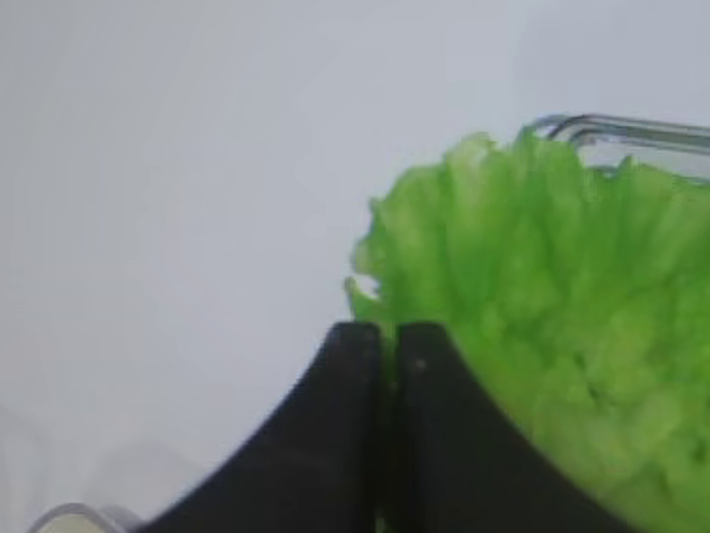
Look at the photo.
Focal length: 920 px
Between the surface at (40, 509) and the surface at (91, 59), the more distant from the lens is the surface at (91, 59).
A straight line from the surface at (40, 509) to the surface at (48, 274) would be 10 centimetres long.
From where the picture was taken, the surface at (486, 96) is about 28 centimetres away.
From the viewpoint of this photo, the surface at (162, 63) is 41 centimetres away.
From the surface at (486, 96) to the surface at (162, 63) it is 18 centimetres.
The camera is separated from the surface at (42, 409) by 38 centimetres.
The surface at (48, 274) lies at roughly 41 centimetres from the camera.
